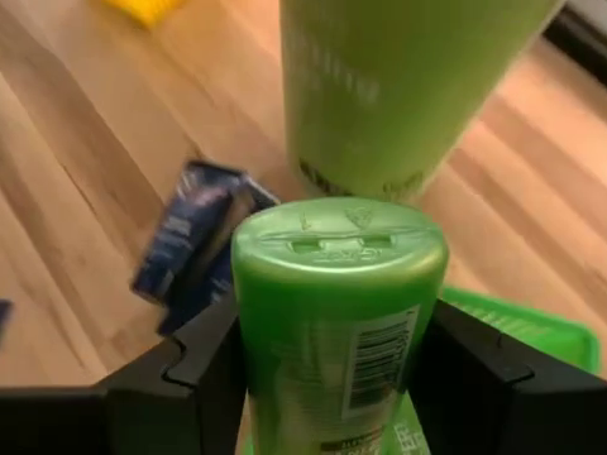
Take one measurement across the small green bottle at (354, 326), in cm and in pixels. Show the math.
Actual size ≈ 3.4 cm
Edge pixels: (240, 326), (426, 326)
Size in the image = 426 − 240 = 186 px
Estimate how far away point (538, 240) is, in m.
0.28
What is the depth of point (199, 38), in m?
0.33
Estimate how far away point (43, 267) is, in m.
0.27
